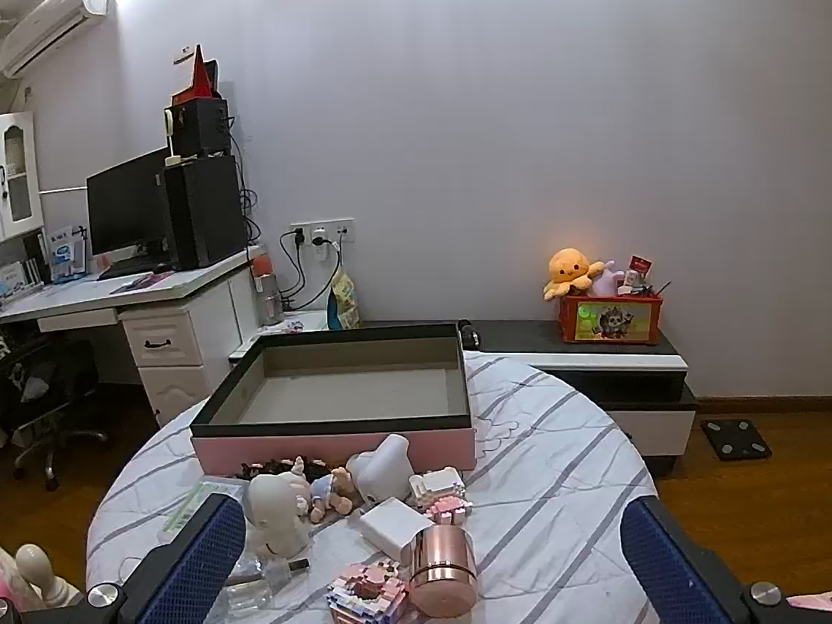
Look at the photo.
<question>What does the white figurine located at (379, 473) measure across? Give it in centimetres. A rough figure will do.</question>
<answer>5</answer>
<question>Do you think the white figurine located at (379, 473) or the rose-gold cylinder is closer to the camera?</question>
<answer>rose-gold cylinder</answer>
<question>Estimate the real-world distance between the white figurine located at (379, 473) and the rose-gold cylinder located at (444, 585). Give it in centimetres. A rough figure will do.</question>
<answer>12</answer>
